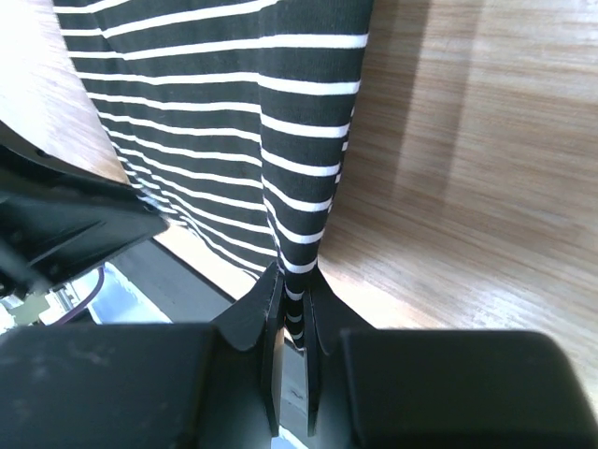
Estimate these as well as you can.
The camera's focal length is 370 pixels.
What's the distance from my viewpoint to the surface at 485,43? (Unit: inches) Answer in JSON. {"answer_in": 3}
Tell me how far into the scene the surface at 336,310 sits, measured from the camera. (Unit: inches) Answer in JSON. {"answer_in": 4}
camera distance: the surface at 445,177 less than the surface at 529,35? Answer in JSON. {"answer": false}
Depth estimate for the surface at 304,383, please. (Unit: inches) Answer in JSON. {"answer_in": 9}
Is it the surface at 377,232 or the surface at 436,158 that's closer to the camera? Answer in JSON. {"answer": "surface at 436,158"}
